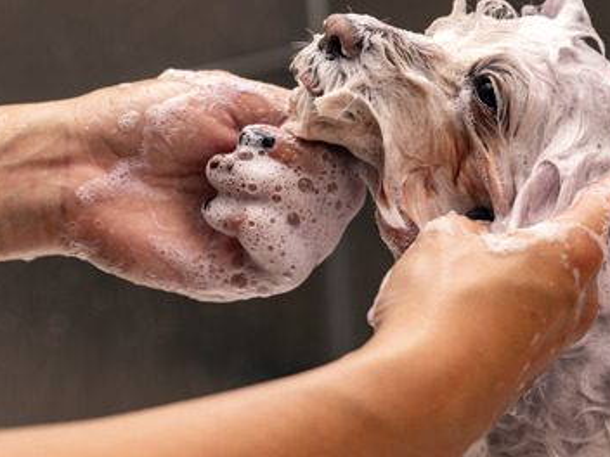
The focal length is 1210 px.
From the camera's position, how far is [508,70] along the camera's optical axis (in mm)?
627

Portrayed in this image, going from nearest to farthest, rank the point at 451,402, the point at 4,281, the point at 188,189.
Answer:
1. the point at 451,402
2. the point at 188,189
3. the point at 4,281

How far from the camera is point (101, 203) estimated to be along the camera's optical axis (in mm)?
775

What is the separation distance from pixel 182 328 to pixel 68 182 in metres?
0.90

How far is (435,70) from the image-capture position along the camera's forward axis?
630 millimetres

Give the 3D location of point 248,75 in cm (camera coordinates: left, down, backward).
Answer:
(7, -20, -160)

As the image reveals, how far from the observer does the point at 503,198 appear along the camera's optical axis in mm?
626

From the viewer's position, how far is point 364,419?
434mm

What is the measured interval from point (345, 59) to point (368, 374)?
0.23 metres

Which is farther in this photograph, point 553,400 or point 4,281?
point 4,281

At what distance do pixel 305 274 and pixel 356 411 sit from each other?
11.7 inches

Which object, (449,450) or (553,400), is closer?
(449,450)

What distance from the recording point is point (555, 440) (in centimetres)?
65

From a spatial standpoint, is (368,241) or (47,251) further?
(368,241)

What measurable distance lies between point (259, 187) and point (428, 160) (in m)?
0.11

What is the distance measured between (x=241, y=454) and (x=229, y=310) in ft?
4.20

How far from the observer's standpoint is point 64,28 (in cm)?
142

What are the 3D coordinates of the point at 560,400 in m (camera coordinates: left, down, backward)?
(-0.14, 0.09, -0.65)

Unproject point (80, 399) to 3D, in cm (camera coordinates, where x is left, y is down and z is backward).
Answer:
(30, 23, -160)

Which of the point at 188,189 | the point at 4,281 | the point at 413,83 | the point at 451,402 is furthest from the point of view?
the point at 4,281

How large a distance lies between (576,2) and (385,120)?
0.15m

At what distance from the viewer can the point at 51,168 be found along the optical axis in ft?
2.59

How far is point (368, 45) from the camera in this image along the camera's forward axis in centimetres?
62
